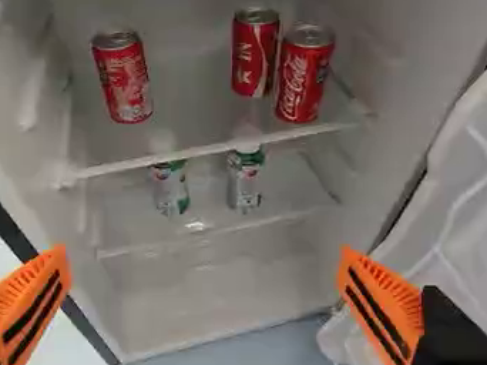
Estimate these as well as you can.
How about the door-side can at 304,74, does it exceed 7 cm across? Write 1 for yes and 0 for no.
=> 0
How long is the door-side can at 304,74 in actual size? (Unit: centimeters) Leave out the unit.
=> 10.9
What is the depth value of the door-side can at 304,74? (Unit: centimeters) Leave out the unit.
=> 37.9
